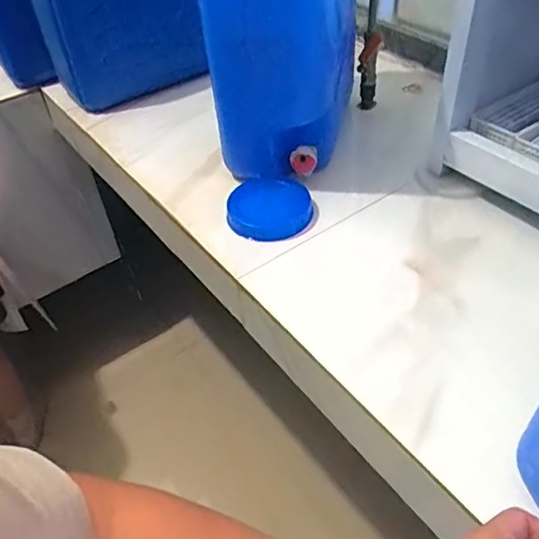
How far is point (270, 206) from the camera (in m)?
0.77
